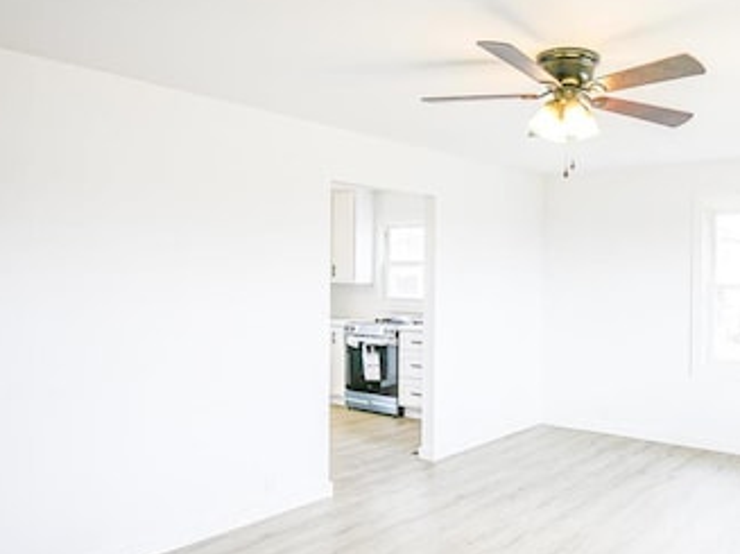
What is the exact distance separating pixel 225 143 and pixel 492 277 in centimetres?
271

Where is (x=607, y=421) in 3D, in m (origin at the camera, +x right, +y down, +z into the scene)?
(2.16, 1.32, 6.09)

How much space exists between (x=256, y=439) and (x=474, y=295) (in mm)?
2264

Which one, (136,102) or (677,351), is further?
(677,351)

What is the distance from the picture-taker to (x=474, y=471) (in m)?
5.11

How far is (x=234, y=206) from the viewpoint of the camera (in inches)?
165

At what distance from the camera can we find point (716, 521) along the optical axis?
385cm

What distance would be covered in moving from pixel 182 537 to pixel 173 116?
2.23 m

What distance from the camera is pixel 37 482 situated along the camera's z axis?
3481 mm

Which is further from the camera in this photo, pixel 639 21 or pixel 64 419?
pixel 64 419

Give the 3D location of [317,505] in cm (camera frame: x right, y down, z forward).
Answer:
(-30, 143, 451)

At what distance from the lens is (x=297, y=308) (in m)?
4.52

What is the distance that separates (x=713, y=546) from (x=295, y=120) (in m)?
3.45

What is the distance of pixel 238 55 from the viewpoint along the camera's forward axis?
10.7 ft

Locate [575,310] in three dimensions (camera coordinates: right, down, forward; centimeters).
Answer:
(193, 32, 632)

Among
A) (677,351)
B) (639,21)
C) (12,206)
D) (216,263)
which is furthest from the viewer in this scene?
(677,351)

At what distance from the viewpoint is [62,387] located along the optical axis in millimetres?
3562

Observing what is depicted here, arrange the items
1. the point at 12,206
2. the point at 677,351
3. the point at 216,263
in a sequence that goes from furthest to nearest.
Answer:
the point at 677,351 > the point at 216,263 > the point at 12,206

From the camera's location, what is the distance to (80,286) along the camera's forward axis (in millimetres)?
3625

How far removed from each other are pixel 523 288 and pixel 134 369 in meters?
3.64

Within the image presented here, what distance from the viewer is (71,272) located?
11.8 feet

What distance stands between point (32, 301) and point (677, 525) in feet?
11.6

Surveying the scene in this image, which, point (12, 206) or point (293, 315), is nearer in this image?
point (12, 206)
